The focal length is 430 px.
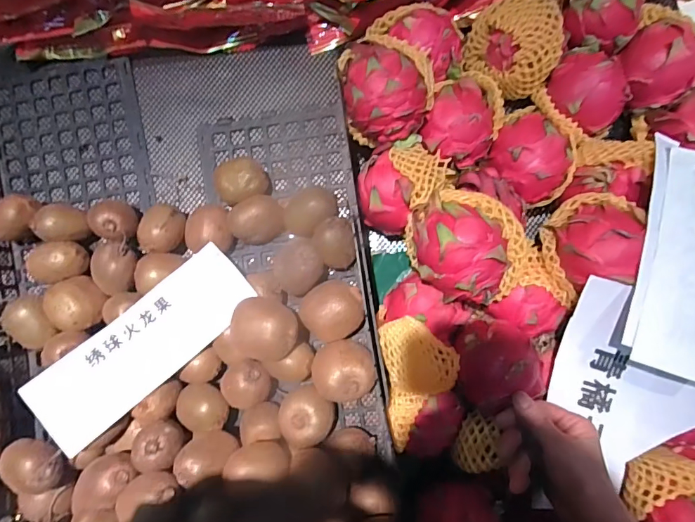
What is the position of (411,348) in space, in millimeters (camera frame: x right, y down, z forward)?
(63, 87, 427)

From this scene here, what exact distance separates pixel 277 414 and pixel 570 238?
0.379m

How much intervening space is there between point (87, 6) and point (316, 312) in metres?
0.470

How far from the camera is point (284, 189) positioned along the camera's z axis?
0.569 m

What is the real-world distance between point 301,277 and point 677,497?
415mm

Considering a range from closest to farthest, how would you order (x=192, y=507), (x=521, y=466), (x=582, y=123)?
(x=521, y=466)
(x=192, y=507)
(x=582, y=123)

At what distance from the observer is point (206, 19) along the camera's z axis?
524 millimetres

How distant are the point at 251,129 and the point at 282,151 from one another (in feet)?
0.170

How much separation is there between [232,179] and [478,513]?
460mm

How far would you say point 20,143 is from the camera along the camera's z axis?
1.893ft

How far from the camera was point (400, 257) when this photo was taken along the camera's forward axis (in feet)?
1.852

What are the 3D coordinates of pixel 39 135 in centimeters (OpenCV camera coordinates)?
(-41.5, -16.9, 57.7)

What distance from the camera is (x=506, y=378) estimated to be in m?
0.423

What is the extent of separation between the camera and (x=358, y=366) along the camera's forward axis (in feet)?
1.574

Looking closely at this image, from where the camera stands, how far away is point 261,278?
1.709 feet

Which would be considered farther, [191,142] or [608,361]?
[191,142]

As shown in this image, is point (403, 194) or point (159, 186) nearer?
point (403, 194)

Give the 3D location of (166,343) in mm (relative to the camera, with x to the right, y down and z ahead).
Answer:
(-208, 95, 492)

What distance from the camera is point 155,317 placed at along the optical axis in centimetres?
49.8

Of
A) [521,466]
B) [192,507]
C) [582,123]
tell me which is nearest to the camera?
[521,466]

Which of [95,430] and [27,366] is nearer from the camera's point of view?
[95,430]

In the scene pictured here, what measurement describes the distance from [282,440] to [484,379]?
23.9 centimetres

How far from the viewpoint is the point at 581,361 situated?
17.76 inches
